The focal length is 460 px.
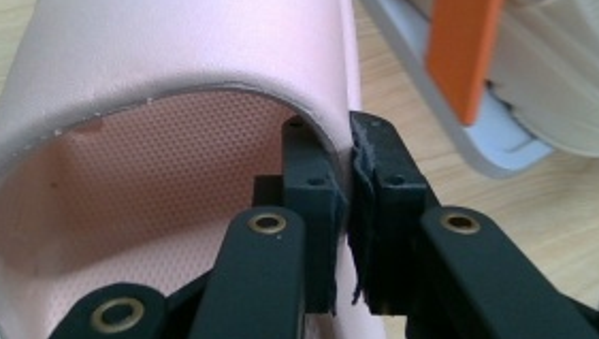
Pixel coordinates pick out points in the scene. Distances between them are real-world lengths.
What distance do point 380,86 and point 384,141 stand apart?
0.15 m

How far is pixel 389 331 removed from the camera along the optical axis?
191 millimetres

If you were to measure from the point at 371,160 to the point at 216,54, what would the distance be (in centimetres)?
3.7

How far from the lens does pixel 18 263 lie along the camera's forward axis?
117mm

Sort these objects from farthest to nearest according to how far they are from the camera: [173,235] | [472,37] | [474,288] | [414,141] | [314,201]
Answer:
[414,141] → [472,37] → [173,235] → [314,201] → [474,288]

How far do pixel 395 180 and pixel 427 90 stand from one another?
16.8 centimetres

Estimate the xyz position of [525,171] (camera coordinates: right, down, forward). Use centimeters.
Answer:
(11.9, 0.1, 24.6)

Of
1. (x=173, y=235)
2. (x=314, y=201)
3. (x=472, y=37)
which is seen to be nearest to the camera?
(x=314, y=201)

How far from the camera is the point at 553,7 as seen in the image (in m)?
0.20

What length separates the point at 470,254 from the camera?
0.07 meters

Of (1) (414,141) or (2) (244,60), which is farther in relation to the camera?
(1) (414,141)

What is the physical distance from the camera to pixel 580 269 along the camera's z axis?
0.23m

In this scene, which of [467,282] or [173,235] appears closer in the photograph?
[467,282]

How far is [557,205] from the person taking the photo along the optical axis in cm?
24.4

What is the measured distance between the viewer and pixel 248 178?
0.16 metres

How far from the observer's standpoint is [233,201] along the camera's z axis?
0.531 feet

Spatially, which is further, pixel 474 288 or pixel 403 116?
pixel 403 116

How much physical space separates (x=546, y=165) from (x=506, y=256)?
21.3cm

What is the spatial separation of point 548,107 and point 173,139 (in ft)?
0.58

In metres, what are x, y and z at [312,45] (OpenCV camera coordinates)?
(0.003, -0.028, 0.102)

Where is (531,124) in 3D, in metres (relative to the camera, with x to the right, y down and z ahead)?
(0.119, -0.023, 0.238)

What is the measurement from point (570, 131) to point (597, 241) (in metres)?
0.06

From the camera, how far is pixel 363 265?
0.09 m
